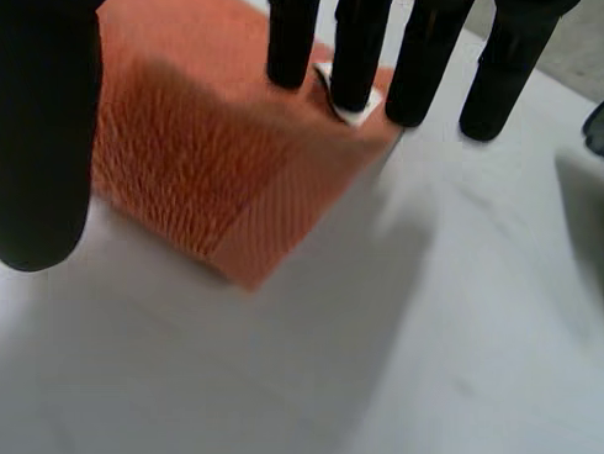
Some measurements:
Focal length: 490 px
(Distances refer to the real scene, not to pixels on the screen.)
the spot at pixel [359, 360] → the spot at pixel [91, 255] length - 7.8 centimeters
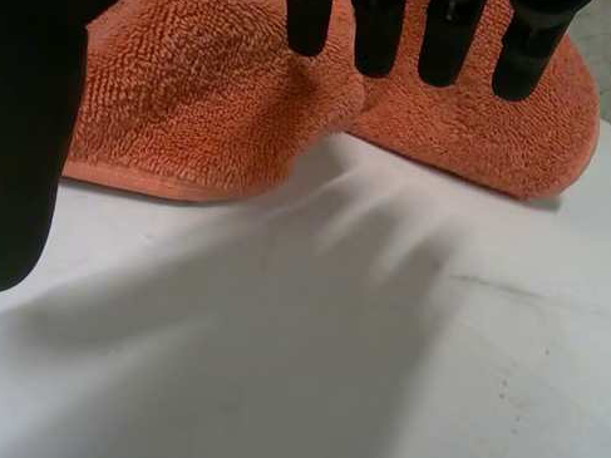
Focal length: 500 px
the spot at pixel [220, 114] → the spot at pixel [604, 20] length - 57.0 centimeters
